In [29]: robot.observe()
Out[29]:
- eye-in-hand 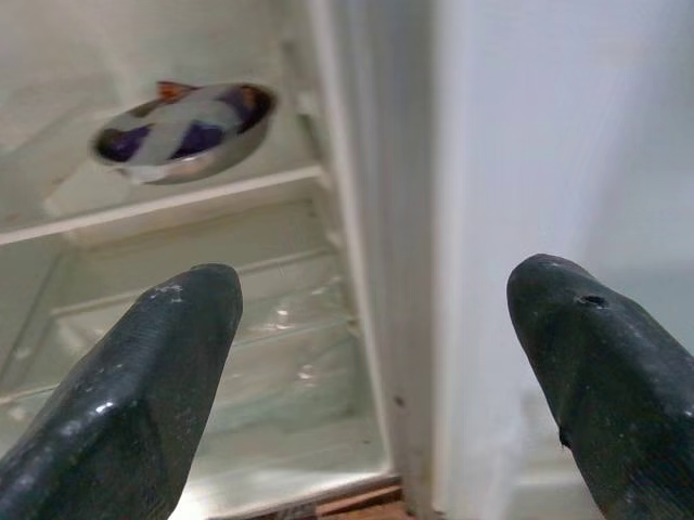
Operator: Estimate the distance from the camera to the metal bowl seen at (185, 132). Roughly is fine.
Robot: 13 in.
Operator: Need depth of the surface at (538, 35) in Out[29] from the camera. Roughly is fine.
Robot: 6 in.
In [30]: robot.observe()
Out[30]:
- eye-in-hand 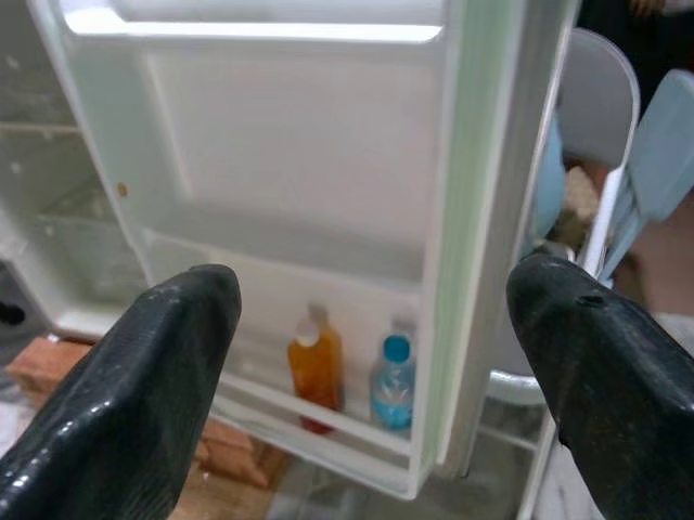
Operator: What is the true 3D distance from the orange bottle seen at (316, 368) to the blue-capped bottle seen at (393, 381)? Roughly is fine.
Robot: 4 in.
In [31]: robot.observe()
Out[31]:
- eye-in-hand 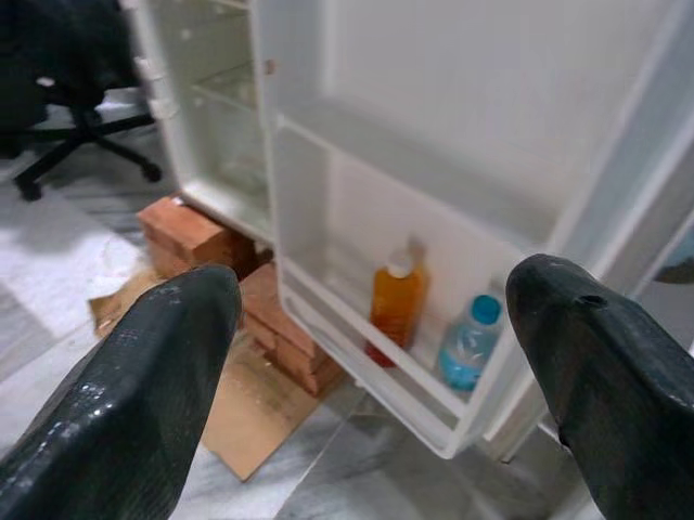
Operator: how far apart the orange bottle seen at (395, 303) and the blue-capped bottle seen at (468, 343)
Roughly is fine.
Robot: 4 in.
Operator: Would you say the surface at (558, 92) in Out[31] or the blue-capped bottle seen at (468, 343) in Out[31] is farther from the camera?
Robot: The blue-capped bottle seen at (468, 343) in Out[31].
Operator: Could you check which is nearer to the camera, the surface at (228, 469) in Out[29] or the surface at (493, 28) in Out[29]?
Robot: The surface at (493, 28) in Out[29].
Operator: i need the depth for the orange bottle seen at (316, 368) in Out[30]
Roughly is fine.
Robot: 22 in.
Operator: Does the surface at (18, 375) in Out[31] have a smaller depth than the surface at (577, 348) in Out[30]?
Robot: No.
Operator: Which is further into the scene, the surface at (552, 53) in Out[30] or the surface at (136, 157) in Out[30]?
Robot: The surface at (136, 157) in Out[30].
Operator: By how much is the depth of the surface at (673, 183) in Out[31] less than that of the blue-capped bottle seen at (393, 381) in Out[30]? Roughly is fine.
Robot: 8 in.
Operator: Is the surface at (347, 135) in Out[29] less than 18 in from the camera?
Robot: Yes.
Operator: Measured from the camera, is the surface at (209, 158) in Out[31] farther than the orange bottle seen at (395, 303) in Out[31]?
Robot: Yes.
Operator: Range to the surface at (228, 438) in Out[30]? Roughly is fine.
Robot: 31 in.
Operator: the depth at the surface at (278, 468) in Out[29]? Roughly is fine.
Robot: 22 in.
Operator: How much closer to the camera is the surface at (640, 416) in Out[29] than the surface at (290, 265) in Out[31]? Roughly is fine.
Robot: 23 in.
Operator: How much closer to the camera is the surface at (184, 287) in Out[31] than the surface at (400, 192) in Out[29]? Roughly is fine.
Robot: 6 in.
